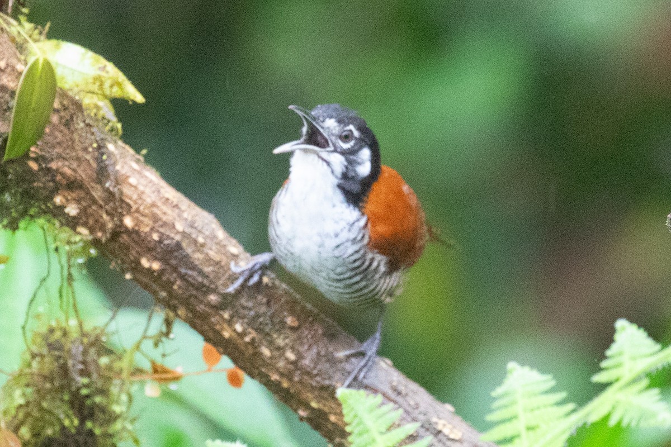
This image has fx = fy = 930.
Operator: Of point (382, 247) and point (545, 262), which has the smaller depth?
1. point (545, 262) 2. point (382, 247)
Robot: 2
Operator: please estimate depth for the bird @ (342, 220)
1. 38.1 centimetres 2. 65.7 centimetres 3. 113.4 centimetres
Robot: 1
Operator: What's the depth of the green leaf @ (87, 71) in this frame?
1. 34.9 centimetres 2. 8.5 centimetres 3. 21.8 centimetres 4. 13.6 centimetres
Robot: 1
